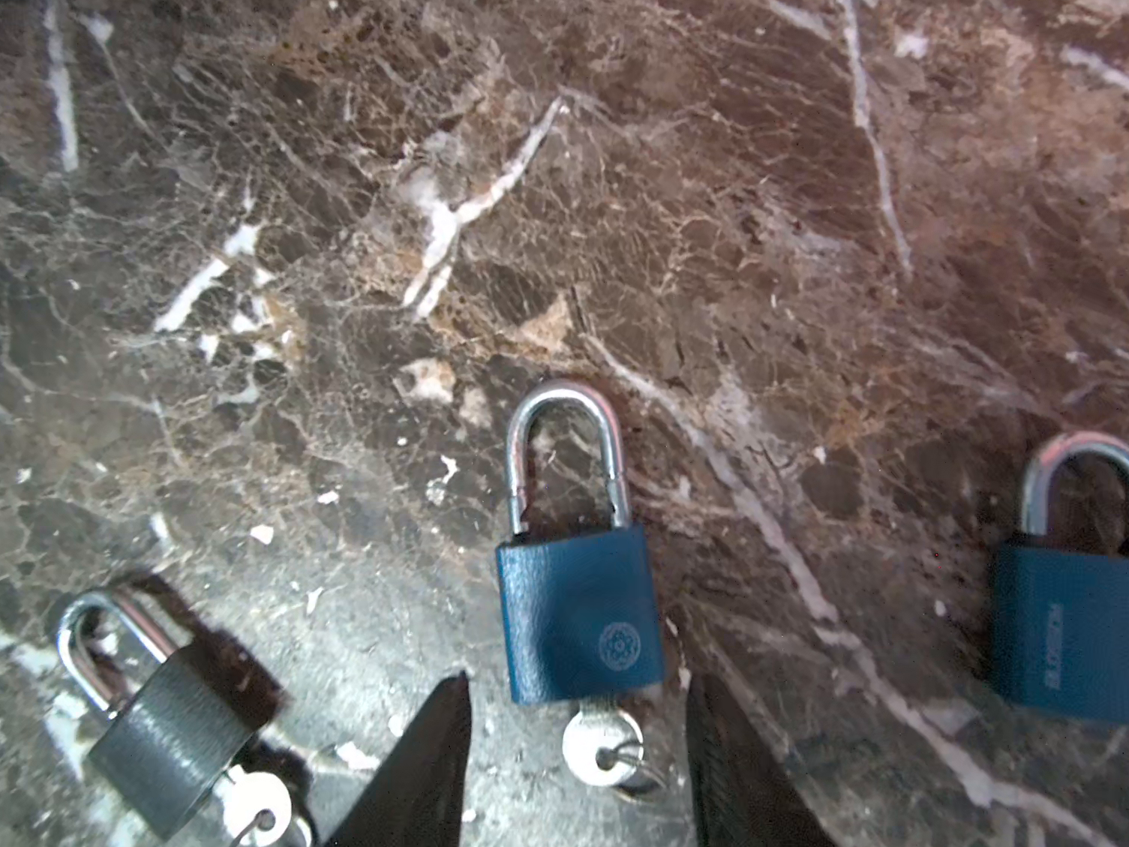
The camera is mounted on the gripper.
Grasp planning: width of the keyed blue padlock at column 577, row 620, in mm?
36 mm.
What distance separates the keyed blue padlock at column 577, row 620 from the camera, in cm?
12.0 cm.
